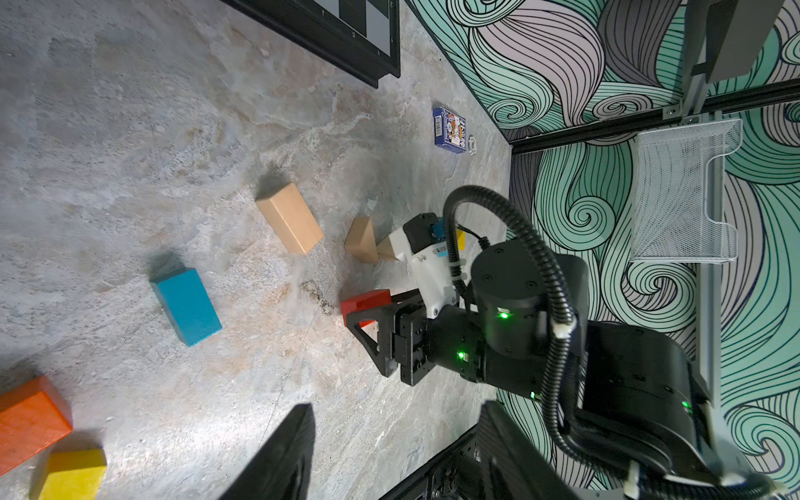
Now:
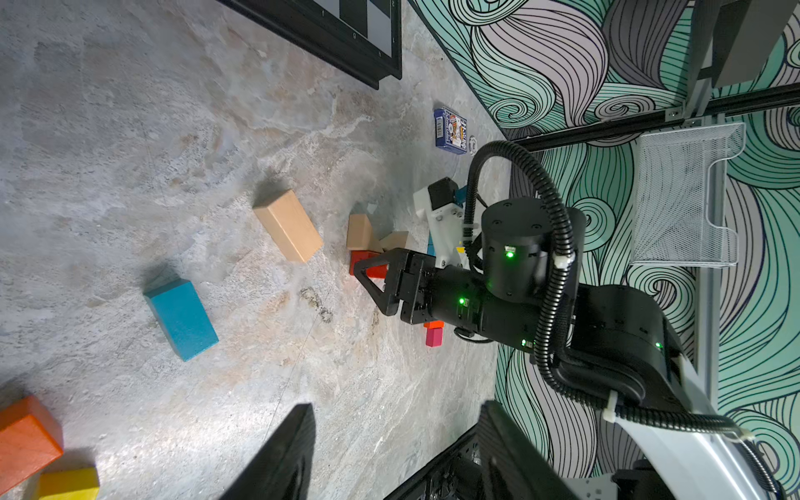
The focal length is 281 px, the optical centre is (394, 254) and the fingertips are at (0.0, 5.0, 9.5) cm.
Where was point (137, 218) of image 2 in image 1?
[144, 208]
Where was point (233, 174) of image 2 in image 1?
[236, 168]
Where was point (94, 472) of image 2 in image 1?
[101, 453]
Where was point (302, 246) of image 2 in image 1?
[303, 238]
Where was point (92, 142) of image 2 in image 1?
[102, 133]
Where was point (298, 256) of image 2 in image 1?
[299, 248]
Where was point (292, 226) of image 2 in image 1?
[294, 219]
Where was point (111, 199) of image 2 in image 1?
[119, 189]
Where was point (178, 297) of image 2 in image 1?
[183, 285]
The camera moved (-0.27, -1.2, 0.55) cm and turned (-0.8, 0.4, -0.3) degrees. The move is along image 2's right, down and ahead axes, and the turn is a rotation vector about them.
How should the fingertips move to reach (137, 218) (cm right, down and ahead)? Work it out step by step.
Match in image 1: (144, 208)
Lens distortion: small
Without the rotation = (144, 208) rotated by (0.8, -0.4, 0.3) degrees = (140, 202)
Shift in y = 202 − 218 = -16 px
Pixels from centre = 202 − 254 = -52 px
Depth = (focal length × move down − pixels from centre × move ahead) / shift = (281 × (-1.2) − (-52) × 0.55) / (-16) = (-337.2 − (-28.6)) / (-16) = -308.6 / (-16) = 19.3 cm
Right of the camera ≈ -17.8 cm
Down from the camera ≈ -2.3 cm
From the fingertips = (right, down, depth) − fingertips = (-17.8, -2.3, 19.3) − (0.0, 5.0, 9.5) = (-17.8, -7.3, 9.8) cm
Between the fingers? no
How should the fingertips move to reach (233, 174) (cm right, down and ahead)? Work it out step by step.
Match in image 1: (236, 168)
Lens distortion: small
Without the rotation = (236, 168) rotated by (0.8, -0.4, 0.3) degrees = (233, 162)
Shift in y = 162 − 174 = -12 px
Pixels from centre = 162 − 254 = -92 px
Depth = (focal length × move down − pixels from centre × move ahead) / shift = (281 × (-1.2) − (-92) × 0.55) / (-12) = (-337.2 − (-50.6)) / (-12) = -286.6 / (-12) = 23.9 cm
Right of the camera ≈ -13.8 cm
Down from the camera ≈ -6.4 cm
From the fingertips = (right, down, depth) − fingertips = (-13.8, -6.4, 23.9) − (0.0, 5.0, 9.5) = (-13.8, -11.4, 14.4) cm
Between the fingers? no
